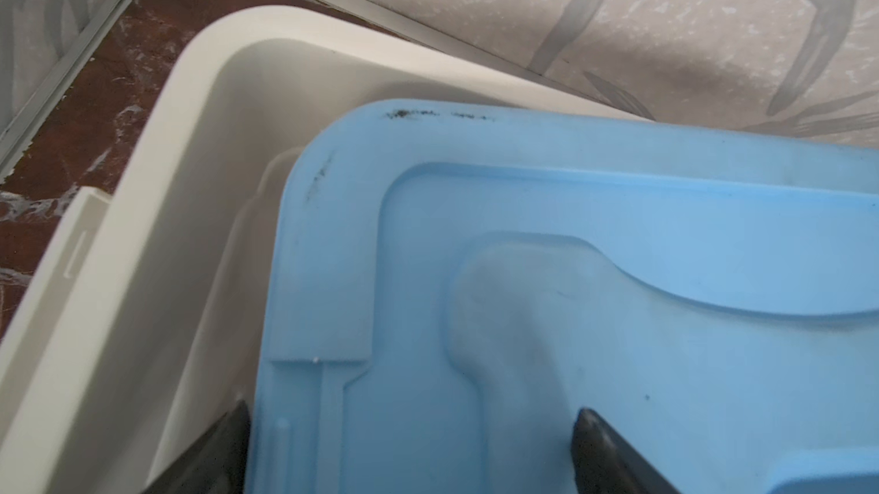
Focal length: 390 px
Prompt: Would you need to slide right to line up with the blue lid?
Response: yes

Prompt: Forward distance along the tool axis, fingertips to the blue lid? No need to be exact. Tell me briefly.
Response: Still 3 cm.

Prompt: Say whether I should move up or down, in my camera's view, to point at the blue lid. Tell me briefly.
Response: The gripper should go up.

